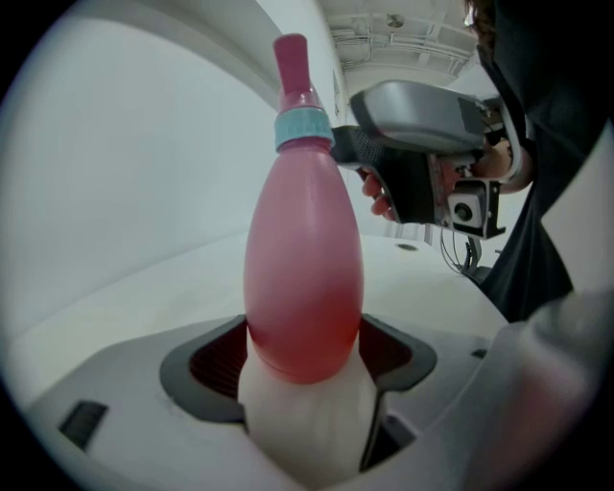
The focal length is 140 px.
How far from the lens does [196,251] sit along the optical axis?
0.313m

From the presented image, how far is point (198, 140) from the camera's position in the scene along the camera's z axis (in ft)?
0.883

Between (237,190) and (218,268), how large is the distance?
30.8 cm

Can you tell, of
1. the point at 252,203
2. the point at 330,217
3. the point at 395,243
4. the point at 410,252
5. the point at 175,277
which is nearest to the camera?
the point at 330,217

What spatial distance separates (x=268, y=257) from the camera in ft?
0.236

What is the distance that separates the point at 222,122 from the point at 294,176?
0.469 m

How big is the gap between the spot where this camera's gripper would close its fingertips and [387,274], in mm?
171

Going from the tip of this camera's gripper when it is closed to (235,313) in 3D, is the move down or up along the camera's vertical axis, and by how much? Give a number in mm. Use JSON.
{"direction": "down", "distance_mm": 23}

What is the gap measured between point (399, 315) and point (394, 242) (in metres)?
0.302

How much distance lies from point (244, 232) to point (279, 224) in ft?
1.566

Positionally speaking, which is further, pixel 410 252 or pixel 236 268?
pixel 410 252

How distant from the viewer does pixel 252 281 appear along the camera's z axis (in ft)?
0.256

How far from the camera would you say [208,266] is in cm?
24.6

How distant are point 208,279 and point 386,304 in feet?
0.849

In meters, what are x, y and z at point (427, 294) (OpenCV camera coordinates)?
(0.174, 0.071, 0.165)

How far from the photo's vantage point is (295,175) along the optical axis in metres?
0.072

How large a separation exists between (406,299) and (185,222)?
1.538ft

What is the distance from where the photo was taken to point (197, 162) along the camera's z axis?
28.8 cm

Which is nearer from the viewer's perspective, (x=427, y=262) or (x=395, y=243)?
(x=427, y=262)

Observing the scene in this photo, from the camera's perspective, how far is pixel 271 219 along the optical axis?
0.073 metres

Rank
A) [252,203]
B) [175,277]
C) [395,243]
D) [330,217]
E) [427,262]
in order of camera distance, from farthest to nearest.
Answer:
[252,203] → [395,243] → [427,262] → [175,277] → [330,217]

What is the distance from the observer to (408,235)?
5.690ft

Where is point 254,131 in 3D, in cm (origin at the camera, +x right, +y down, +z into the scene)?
(-18.9, -42.6, 44.5)

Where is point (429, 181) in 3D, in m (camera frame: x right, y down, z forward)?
(0.105, -0.054, 0.095)

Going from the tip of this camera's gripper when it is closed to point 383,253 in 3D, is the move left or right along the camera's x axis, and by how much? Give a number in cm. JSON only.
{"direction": "right", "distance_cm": 17.1}

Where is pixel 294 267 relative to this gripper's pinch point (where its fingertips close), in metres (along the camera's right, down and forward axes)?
(-0.013, -0.043, -0.042)

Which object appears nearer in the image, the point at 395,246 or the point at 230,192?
the point at 395,246
